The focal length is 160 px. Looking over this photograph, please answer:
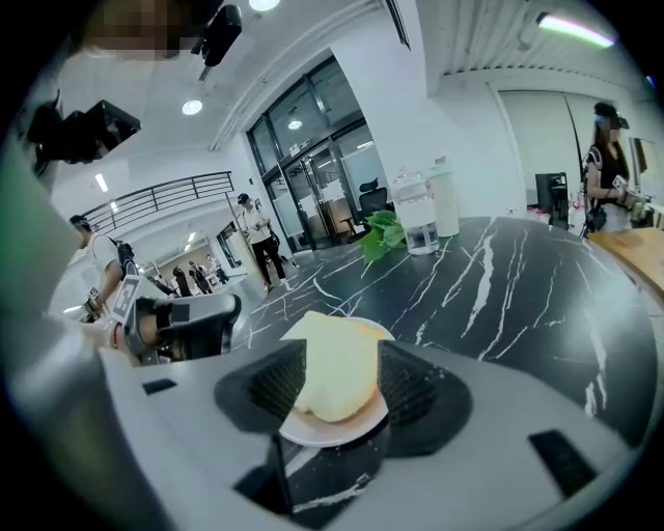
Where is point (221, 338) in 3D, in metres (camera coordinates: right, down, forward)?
(-0.142, 0.092, 0.157)

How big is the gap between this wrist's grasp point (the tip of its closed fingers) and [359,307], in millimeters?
145

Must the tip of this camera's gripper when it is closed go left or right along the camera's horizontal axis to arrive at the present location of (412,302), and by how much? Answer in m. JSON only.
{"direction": "right", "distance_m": 0.115}

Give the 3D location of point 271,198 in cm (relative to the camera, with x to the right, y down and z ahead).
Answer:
(-200.7, -202.5, 440.7)

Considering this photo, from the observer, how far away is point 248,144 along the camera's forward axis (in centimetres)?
378.2

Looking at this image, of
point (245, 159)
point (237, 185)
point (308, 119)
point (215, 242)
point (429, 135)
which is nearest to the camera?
point (429, 135)

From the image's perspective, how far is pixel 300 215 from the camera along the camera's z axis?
4.16 m

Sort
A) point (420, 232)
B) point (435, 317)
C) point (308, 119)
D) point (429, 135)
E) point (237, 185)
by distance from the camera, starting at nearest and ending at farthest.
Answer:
point (435, 317) → point (420, 232) → point (429, 135) → point (308, 119) → point (237, 185)

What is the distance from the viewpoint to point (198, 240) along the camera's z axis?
4.55 metres

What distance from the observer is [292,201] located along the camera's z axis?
4136mm

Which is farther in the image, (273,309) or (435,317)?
(273,309)

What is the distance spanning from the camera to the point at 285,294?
0.41m

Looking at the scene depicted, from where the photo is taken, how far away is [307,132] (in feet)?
10.31

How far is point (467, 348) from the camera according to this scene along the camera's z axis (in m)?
0.11

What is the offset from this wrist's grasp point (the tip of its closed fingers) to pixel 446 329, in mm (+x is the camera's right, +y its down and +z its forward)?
(127, 18, 38)

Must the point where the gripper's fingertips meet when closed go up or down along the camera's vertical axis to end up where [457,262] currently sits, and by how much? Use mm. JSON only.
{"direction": "up", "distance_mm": 56}

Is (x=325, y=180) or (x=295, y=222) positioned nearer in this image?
(x=325, y=180)

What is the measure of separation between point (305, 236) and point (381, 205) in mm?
2762

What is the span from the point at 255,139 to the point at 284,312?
5.80 m

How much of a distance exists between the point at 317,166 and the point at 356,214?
59.68 inches

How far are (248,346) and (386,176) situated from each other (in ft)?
10.71

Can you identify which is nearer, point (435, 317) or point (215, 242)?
point (435, 317)

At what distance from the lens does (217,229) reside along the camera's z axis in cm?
513.8

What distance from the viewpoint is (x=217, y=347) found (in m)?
0.15

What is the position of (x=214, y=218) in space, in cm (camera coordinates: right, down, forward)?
(-402.3, -151.9, 428.3)

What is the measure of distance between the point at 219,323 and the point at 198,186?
588.1 centimetres

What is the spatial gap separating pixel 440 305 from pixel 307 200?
13.808 ft
